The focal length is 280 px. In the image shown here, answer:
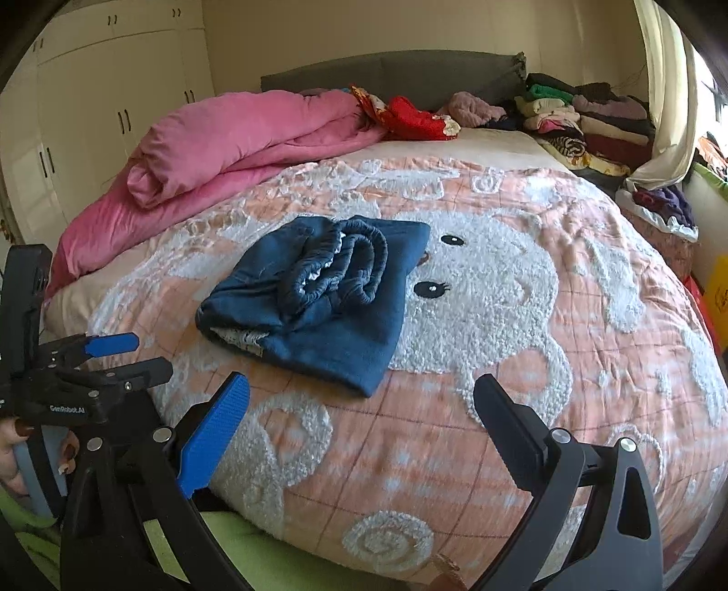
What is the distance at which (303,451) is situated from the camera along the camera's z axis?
0.586 feet

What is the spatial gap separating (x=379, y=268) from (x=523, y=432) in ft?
0.638

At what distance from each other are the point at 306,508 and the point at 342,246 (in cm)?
21.8

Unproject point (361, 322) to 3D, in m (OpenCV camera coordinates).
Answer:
(0.000, 0.019, 0.228)

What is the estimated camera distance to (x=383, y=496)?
0.492 feet

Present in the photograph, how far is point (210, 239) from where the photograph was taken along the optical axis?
44.3cm

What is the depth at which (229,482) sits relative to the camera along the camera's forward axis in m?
0.182

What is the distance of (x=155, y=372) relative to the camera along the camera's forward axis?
142mm

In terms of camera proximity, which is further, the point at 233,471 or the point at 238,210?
the point at 238,210

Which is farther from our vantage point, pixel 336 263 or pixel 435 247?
pixel 435 247

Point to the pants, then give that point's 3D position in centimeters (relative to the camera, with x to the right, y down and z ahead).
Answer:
[328,291], at (-2.7, -0.6, 22.3)

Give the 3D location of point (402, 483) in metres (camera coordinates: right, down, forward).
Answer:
(0.027, 0.121, 0.152)

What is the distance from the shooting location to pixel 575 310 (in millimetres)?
219

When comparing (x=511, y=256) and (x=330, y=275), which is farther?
(x=511, y=256)

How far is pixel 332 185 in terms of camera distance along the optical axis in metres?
0.561

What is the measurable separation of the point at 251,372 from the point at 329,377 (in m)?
0.086

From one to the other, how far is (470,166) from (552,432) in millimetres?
684

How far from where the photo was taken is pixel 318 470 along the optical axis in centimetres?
16.8

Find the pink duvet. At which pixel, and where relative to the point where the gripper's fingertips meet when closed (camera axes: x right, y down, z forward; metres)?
(237,137), offset (-0.299, -0.425, 0.410)
